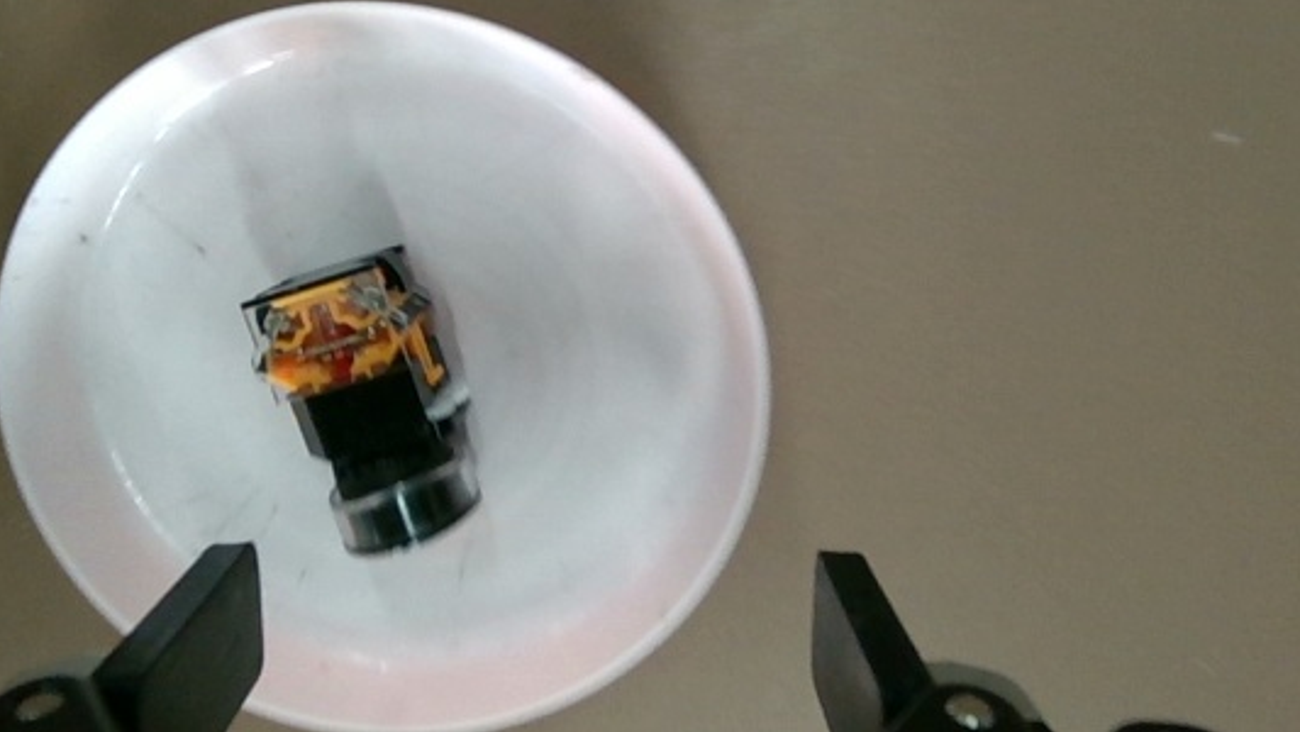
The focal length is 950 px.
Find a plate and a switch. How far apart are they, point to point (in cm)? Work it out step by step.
Plate: pixel (676, 254), depth ≈ 22.6 cm
Switch: pixel (364, 398), depth ≈ 21.2 cm
Difference across the image ≈ 7.8 cm
Depth difference = 22.6 - 21.2 = 1.4 cm
Distance = √(difference across the image² + depth difference²) = √(7.8² + 1.4²) = 7.9 cm
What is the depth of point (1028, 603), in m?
0.254
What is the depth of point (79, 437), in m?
0.237
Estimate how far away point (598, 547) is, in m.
0.245
